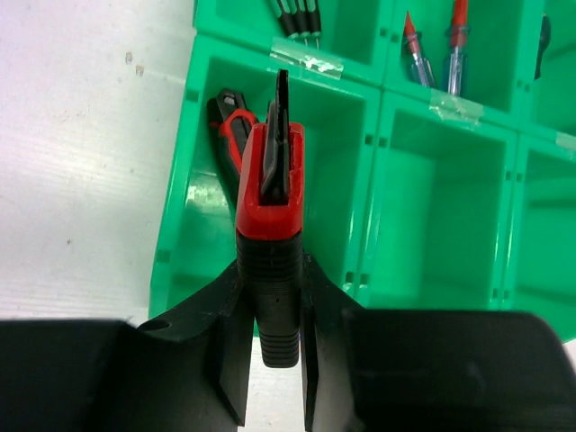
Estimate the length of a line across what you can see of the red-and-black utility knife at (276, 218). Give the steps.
True span ≈ 1.7 cm
Edge pixels: (237, 218), (302, 218)
Apparent span = 302 - 237 = 65 px
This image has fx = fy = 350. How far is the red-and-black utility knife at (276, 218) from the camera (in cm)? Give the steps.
Distance from the camera = focal length * true span / apparent span = 350 * 1.7 / 65 = 9.2 cm
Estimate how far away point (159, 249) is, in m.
0.184
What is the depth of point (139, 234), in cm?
25.1
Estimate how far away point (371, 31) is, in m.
0.230
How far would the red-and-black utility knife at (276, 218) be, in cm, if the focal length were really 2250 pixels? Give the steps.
Distance from the camera = focal length * true span / apparent span = 2250 * 1.7 / 65 = 58.8 cm
